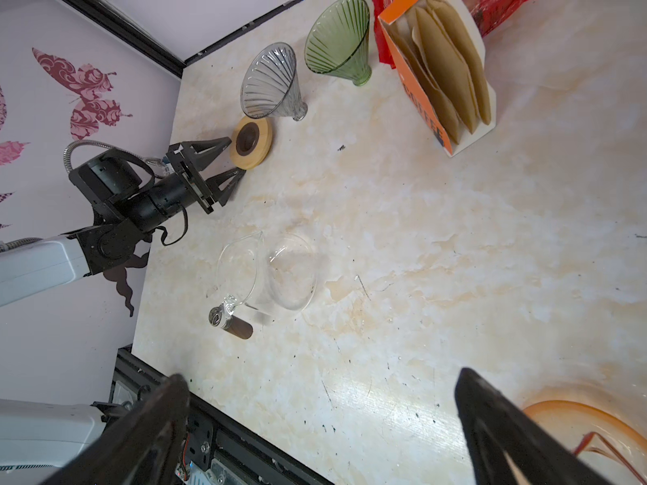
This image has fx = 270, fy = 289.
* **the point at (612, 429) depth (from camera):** 219 mm
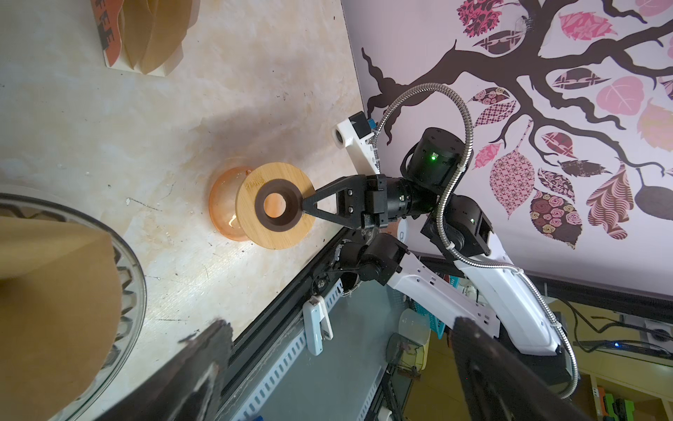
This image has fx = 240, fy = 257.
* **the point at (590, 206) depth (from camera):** 507 mm
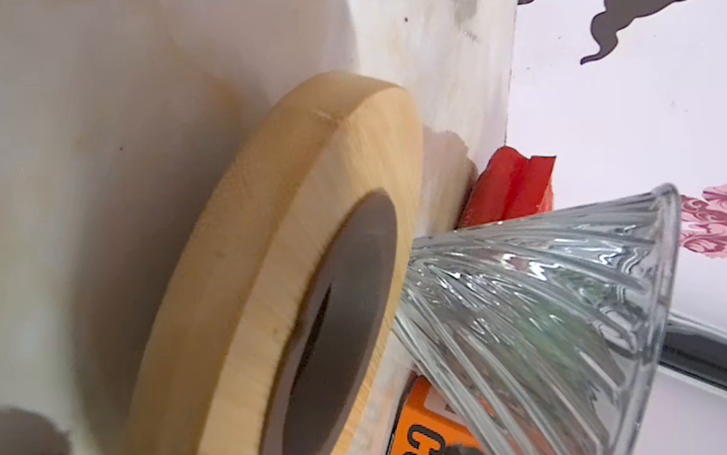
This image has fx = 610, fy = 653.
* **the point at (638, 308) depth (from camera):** 170 mm
